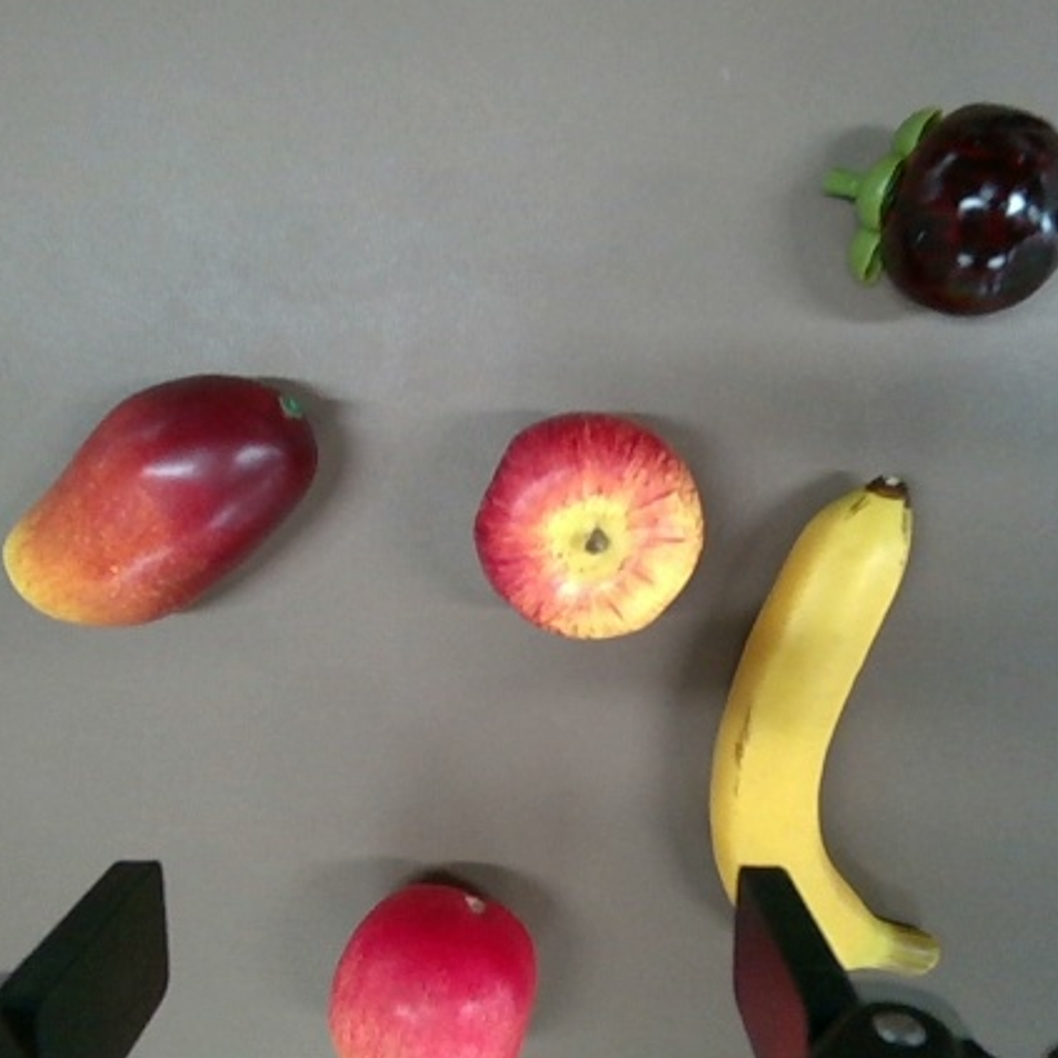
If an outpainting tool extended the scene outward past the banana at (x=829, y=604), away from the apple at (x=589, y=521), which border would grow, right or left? Right.
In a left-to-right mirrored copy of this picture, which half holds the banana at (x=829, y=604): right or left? Left.
